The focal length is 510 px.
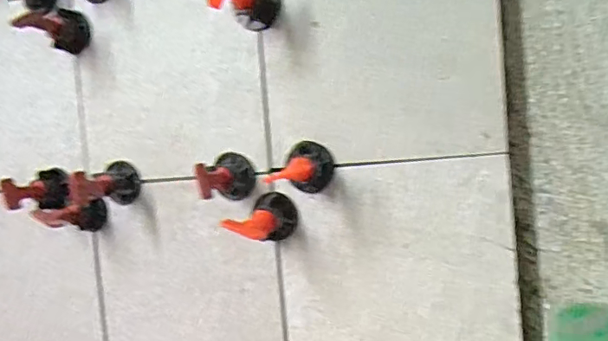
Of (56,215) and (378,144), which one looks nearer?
(378,144)

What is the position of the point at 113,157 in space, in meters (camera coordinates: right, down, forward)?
(-0.142, -0.010, 0.381)

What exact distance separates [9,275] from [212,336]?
0.619ft

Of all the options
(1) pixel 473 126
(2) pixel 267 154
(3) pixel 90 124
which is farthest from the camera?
(3) pixel 90 124

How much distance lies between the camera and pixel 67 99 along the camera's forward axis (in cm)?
39.1

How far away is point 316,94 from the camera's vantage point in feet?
1.091

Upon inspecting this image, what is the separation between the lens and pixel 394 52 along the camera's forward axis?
31.7 cm

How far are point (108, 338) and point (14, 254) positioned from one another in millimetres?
108

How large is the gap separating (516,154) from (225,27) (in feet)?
0.679

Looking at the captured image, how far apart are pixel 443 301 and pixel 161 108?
0.232m

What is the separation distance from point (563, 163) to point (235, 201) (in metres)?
0.211

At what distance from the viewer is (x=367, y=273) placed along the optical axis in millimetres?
330

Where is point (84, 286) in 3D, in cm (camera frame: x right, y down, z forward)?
(-17.1, 9.0, 39.8)

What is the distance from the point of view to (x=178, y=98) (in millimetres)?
362

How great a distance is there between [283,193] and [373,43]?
0.370 ft

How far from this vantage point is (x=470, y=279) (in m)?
0.311

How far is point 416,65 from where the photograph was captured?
313 mm

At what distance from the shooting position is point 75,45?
38.0 centimetres

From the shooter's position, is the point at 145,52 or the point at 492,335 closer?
the point at 492,335

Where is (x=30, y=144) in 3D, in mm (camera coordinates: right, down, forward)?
(-218, -21, 408)

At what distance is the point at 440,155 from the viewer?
313 mm

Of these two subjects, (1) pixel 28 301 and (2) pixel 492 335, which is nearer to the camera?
(2) pixel 492 335

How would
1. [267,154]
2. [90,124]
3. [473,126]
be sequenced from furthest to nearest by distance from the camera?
[90,124]
[267,154]
[473,126]
